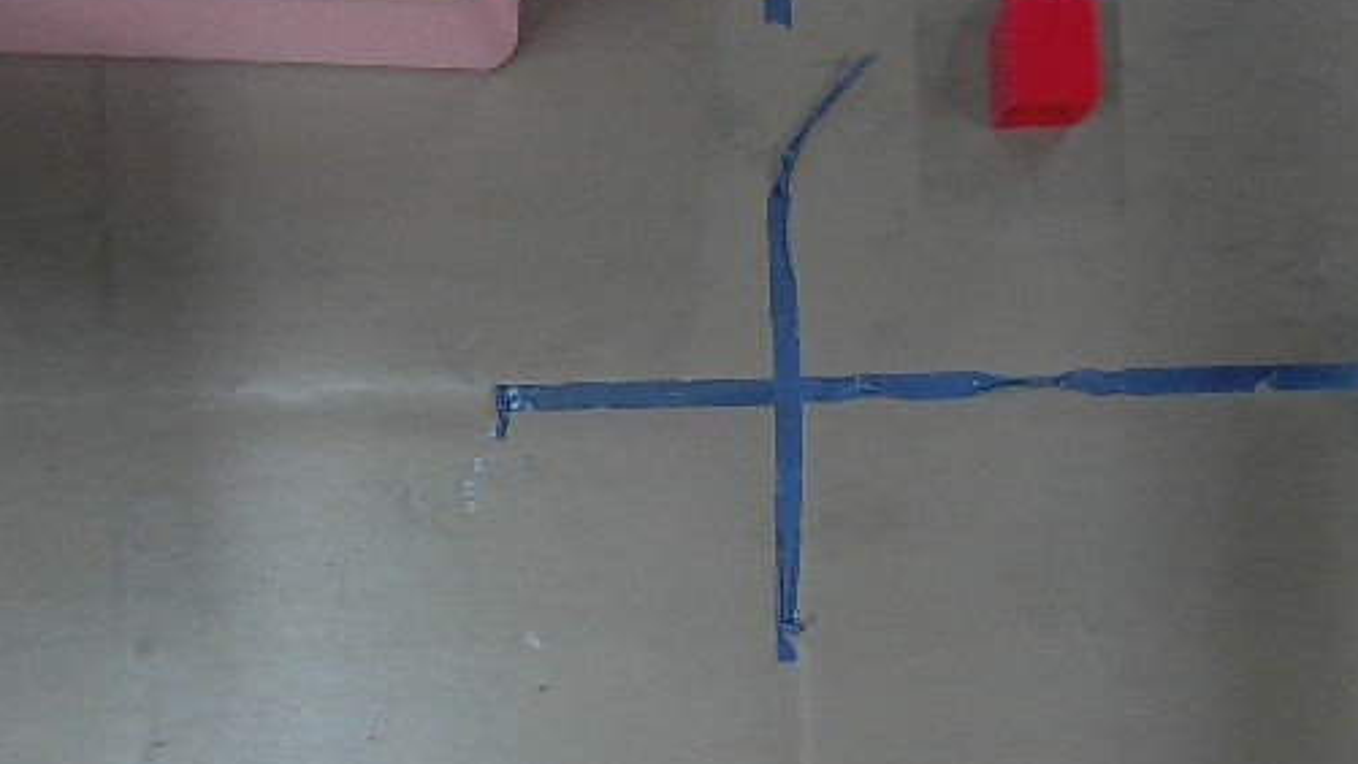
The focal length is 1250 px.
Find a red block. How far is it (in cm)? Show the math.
Pixel: (1039, 39)
Endpoints: (990, 36), (1099, 36)
Size in the image = 1099 - 990 = 109 px
Physical size ~ 3.7 cm
Depth = focal length * physical size / size in the image = 1250 * 3.7 / 109 = 42.4 cm
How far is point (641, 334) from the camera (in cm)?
47.2
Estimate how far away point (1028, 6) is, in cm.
43.4
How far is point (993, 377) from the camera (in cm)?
47.1
